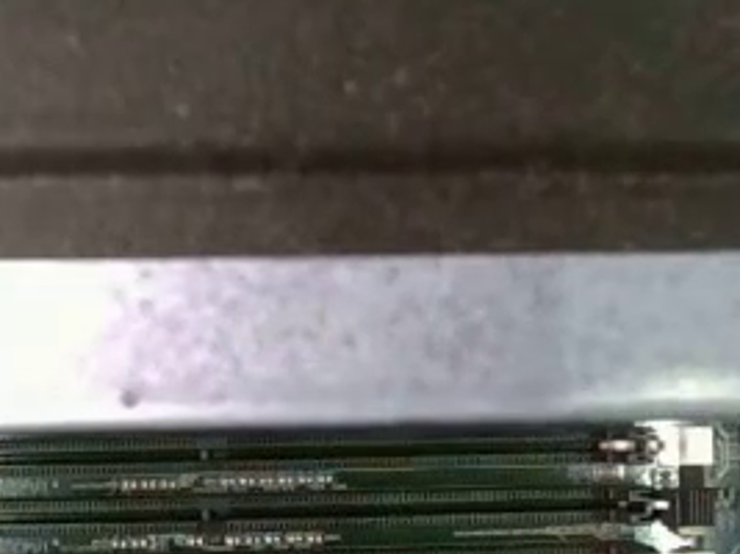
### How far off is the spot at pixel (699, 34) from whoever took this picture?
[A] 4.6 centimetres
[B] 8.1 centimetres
A

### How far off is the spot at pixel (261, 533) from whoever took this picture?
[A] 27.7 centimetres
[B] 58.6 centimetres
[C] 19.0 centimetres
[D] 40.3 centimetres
C

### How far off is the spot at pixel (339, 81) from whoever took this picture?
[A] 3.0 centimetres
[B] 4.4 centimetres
B

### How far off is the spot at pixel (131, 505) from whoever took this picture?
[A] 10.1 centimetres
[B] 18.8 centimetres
B

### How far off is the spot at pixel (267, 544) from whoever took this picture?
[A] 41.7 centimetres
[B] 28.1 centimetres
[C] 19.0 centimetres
C

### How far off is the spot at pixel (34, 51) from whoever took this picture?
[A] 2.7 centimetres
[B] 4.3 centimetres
B

